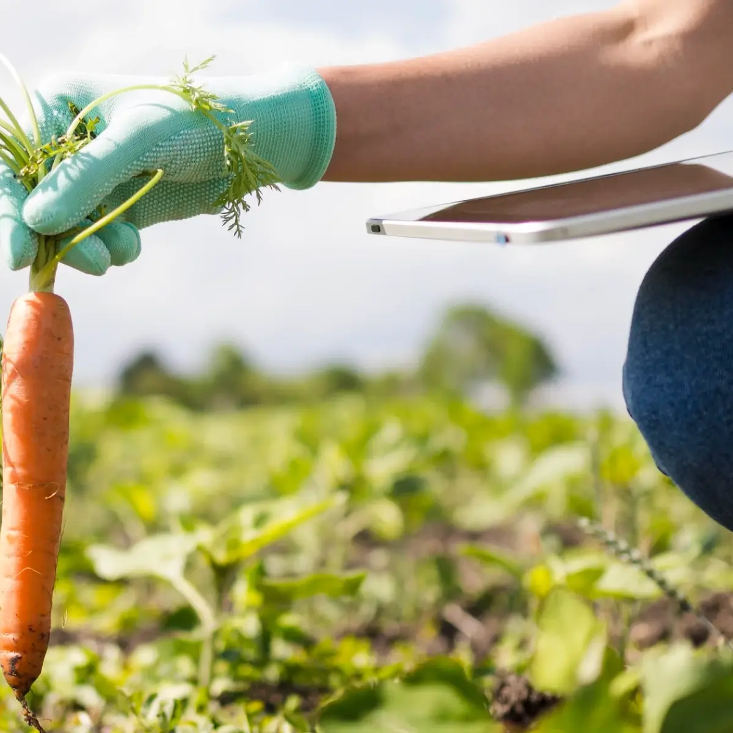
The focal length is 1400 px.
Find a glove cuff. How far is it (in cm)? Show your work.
Pixel: (289, 122)
Opposite edges: (266, 73), (317, 181)
Apparent span = sqrt((317 - 266)^2 + (181 - 73)^2) = 119 px
True span ≈ 6.3 cm
Distance = focal length * true span / apparent span = 1400 * 6.3 / 119 = 74.1 cm
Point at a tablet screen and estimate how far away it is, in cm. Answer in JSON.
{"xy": [639, 185], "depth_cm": 67.2}
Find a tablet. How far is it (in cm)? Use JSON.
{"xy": [622, 199], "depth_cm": 63.8}
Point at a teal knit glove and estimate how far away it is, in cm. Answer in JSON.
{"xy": [153, 148], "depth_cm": 70.9}
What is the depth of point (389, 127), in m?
0.746
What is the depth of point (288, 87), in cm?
74.0
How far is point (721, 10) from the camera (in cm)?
72.8
